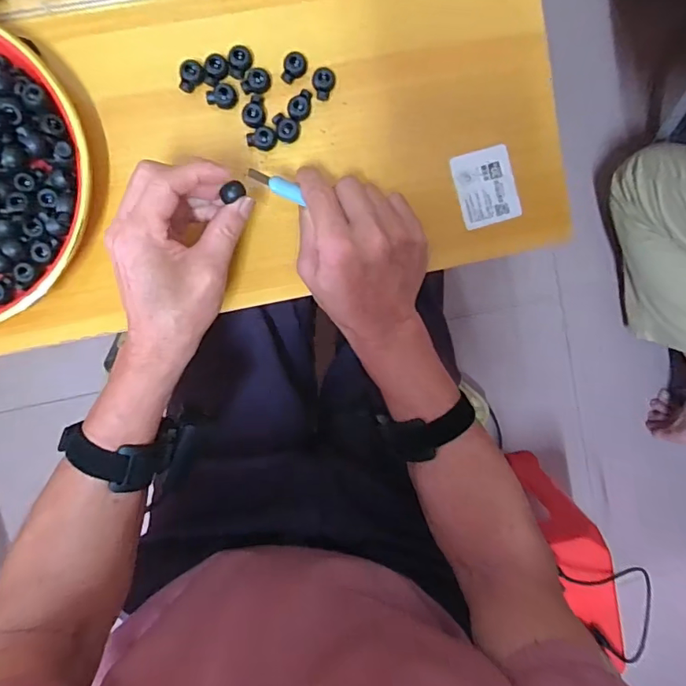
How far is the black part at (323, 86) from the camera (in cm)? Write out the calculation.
Edges: (323, 66), (323, 101)
True span ~ 2.7 cm
Apparent span = 101 - 66 = 35 px
Focal length ~ 490 px
Distance = focal length * true span / apparent span = 490 * 2.7 / 35 = 37.8 cm
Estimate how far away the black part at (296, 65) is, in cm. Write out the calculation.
Edges: (291, 51), (291, 84)
True span ~ 2.5 cm
Apparent span = 84 - 51 = 33 px
Distance = focal length * true span / apparent span = 490 * 2.5 / 33 = 37.1 cm
